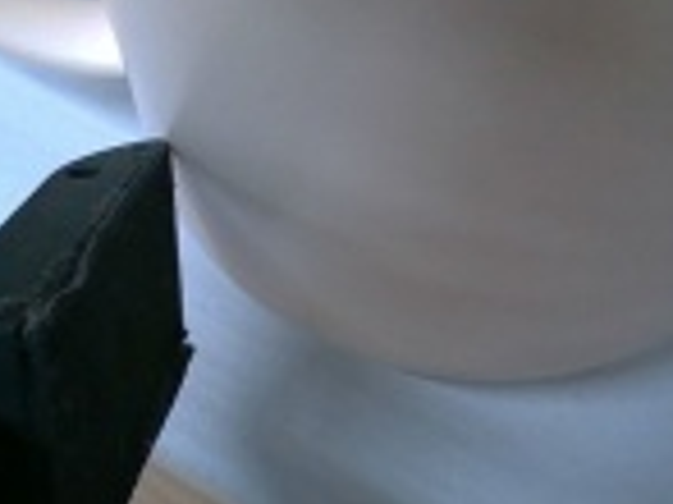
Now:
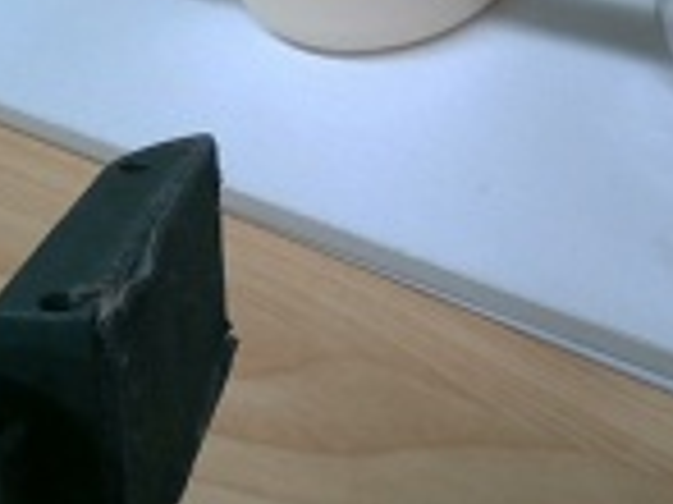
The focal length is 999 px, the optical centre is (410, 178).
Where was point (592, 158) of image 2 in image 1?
out of view
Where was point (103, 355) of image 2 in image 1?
on the gripper
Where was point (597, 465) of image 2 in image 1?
out of view
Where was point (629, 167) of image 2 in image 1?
out of view
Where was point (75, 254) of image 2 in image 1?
on the gripper
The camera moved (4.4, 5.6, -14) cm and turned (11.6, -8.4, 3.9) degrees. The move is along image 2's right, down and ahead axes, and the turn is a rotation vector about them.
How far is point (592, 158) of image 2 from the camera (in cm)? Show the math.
Match in image 1: out of view, so can't triangulate
Depth by eye ≈ 23.0 cm
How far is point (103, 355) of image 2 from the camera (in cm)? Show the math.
Match in image 1: it moves with the camera, so can't triangulate
Depth by eye ≈ 6.9 cm
